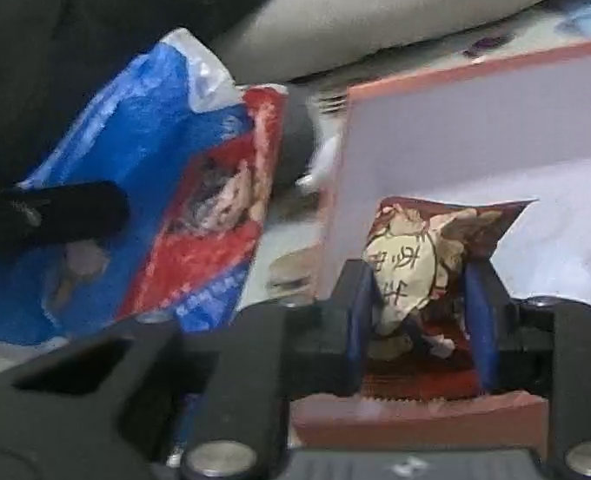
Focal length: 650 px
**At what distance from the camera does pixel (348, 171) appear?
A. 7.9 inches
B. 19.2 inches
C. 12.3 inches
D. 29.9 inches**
B

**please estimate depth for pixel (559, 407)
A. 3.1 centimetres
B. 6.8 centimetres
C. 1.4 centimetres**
B

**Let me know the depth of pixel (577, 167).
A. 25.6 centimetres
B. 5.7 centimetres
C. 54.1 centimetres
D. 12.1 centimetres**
C

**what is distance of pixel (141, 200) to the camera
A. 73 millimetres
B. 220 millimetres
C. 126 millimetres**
B

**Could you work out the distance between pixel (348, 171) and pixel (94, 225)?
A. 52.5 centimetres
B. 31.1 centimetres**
B

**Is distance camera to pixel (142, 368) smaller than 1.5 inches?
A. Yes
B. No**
B

